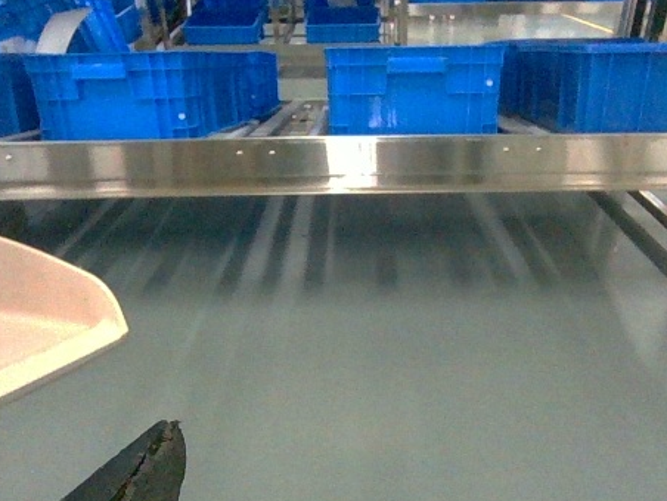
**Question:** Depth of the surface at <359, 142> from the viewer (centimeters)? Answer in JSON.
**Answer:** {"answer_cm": 104.8}

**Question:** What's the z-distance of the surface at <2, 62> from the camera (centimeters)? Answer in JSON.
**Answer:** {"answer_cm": 113.1}

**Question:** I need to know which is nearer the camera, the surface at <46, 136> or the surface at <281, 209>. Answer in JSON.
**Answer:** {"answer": "surface at <46, 136>"}

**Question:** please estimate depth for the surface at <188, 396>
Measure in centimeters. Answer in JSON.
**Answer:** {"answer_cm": 100.6}

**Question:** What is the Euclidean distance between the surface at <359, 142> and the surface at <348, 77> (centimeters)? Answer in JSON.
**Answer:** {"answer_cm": 11.3}

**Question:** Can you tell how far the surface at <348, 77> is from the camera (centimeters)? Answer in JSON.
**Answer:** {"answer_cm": 104.7}

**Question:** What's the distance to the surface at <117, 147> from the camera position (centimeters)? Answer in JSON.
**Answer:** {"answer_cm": 106.4}

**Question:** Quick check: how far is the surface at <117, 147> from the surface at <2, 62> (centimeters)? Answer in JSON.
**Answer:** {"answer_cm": 29.4}

